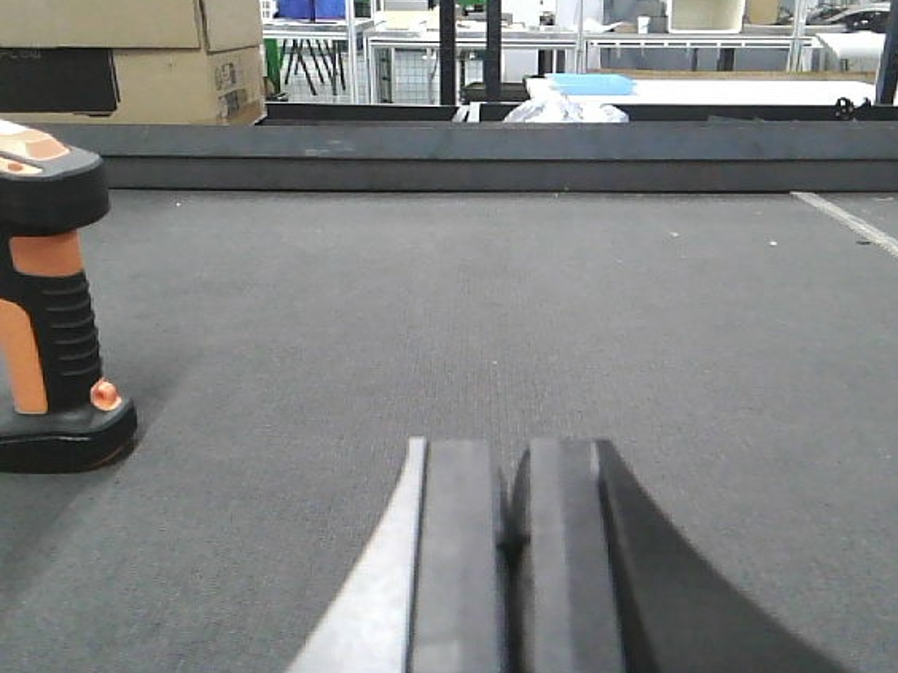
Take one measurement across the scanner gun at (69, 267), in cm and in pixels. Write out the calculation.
Actual span ~ 16.2 cm
Edge pixels: (69, 145), (69, 471)
Apparent span = 471 - 145 = 326 px
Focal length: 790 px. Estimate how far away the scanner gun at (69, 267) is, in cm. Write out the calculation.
Depth = focal length * actual span / apparent span = 790 * 16.2 / 326 = 39.3 cm
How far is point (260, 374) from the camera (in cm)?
50.6
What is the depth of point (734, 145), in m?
0.922
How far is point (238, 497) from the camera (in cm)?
38.7
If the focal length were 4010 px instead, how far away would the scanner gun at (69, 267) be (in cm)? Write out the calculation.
Depth = focal length * actual span / apparent span = 4010 * 16.2 / 326 = 199.3 cm
